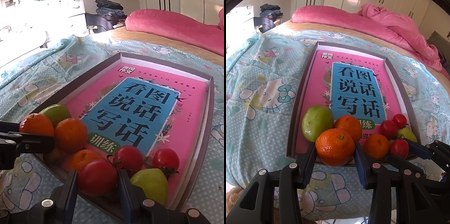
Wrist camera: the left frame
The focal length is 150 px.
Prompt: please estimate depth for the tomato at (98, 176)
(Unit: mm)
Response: Approx. 108 mm

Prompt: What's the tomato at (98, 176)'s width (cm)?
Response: Approx. 3.0 cm

